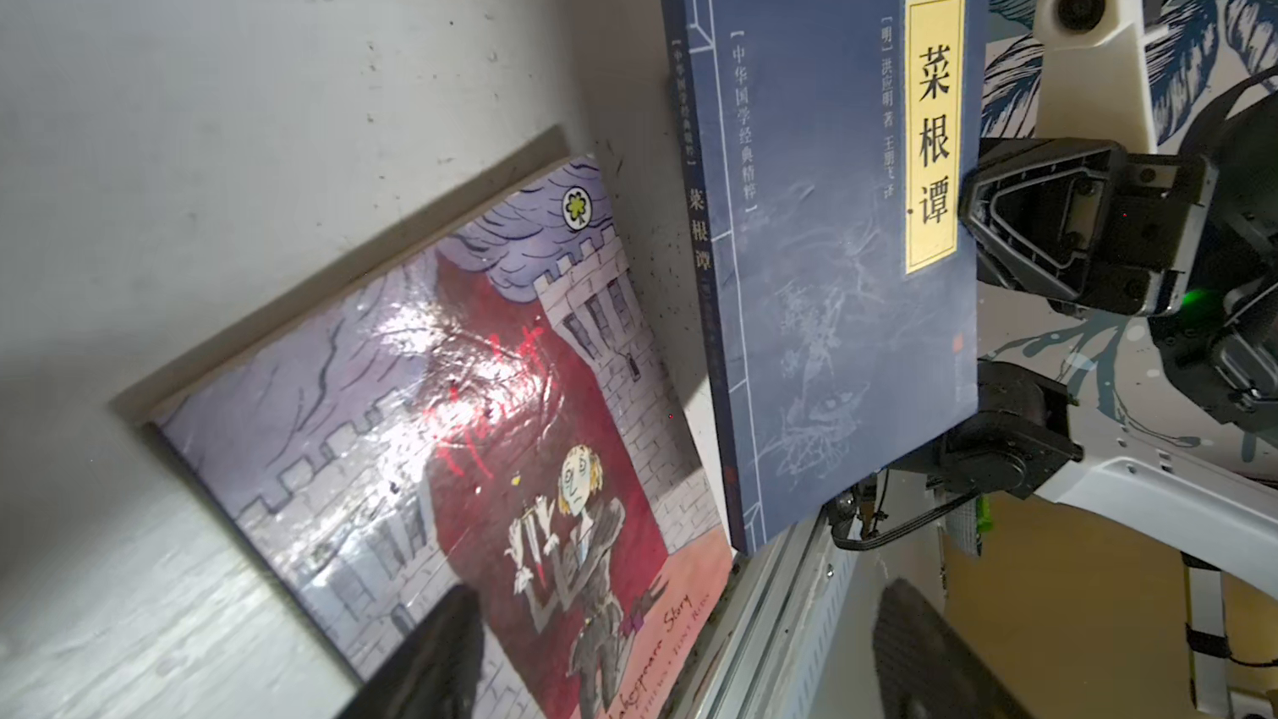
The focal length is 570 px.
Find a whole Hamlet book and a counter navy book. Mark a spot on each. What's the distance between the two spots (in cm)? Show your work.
Whole Hamlet book: at (446, 436), depth ≈ 15.4 cm
Counter navy book: at (824, 49), depth ≈ 18.0 cm
Gap in the image plane ≈ 15.3 cm
Depth gap = 18.0 − 15.4 = 2.6 cm
Straight-line distance = √(gap in the image plane² + depth gap²) = √(15.3² + 2.6²) = 15.5 cm
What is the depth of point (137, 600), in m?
0.11
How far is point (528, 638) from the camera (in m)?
0.18
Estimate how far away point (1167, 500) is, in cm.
39.0
